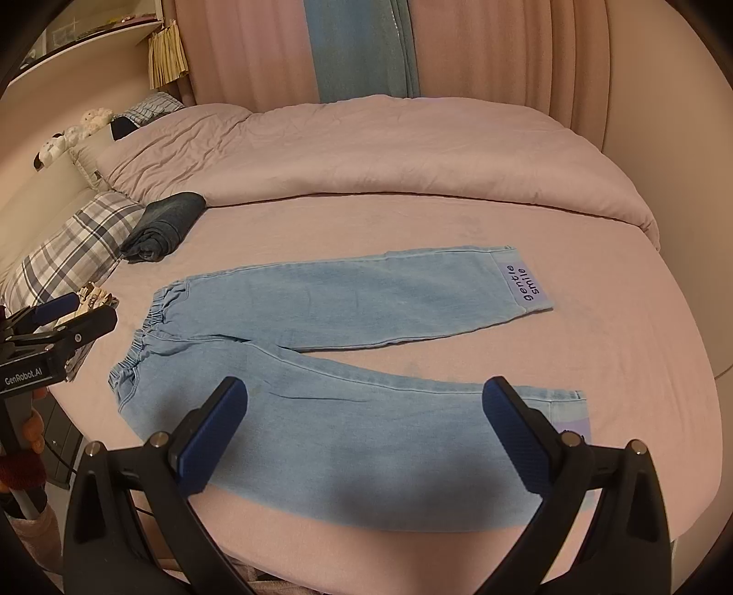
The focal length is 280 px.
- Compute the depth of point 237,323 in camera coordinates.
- 36.4 cm
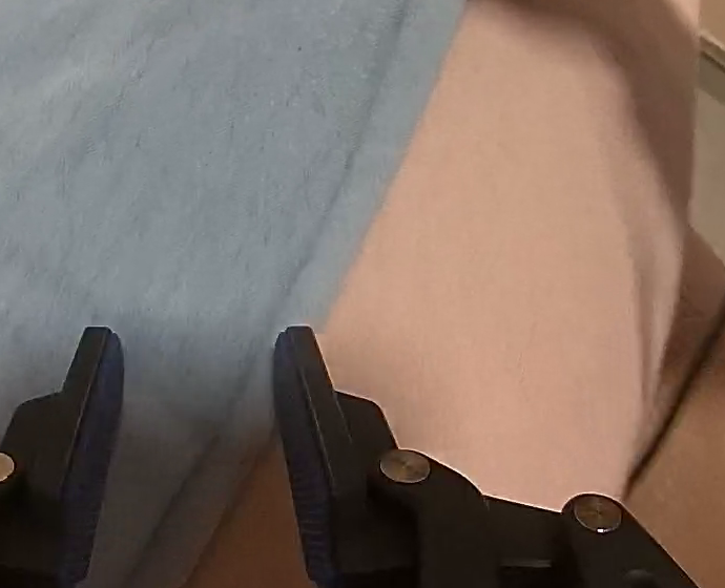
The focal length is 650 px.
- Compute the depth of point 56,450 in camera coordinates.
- 7.9 cm
